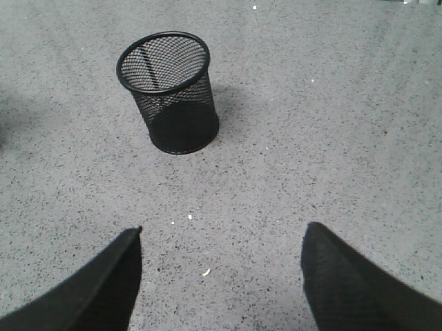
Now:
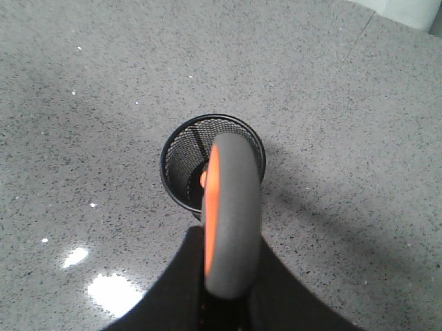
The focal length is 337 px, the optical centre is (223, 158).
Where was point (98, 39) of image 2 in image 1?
[50, 50]
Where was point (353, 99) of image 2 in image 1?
[278, 44]
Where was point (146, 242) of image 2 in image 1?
[117, 181]
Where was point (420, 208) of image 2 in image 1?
[356, 98]
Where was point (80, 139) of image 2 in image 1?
[40, 120]
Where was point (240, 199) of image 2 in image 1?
moved
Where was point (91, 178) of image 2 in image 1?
[54, 146]
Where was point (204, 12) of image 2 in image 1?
[141, 17]
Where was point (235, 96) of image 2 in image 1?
hidden
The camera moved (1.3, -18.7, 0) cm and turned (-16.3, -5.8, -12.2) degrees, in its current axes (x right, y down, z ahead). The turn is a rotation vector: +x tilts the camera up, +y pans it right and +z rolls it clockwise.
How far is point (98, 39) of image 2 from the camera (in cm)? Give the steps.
In image 1: (50, 50)
Lens distortion: small
With the camera's turn undone = (50, 50) rotated by (16.3, 5.8, 12.2) degrees = (107, -98)
Disparity in y = -98 - 39 = -137 px
Pixels from centre = -98 - 158 = -256 px
Depth = (focal length × move down - pixels from centre × move ahead) / disparity = (337 × (-18.7) - (-256) × 0) / (-137) = (-6301.9 - 0) / (-137) = -6301.9 / (-137) = 46.0 cm
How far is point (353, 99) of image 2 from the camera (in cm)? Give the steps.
In image 1: (278, 44)
Lens distortion: small
With the camera's turn undone = (278, 44) rotated by (16.3, 5.8, 12.2) degrees = (364, -60)
Disparity in y = -60 - 99 = -159 px
Pixels from centre = -60 - 158 = -218 px
Depth = (focal length × move down - pixels from centre × move ahead) / disparity = (337 × (-18.7) - (-218) × 0) / (-159) = (-6301.9 - 0) / (-159) = -6301.9 / (-159) = 39.6 cm
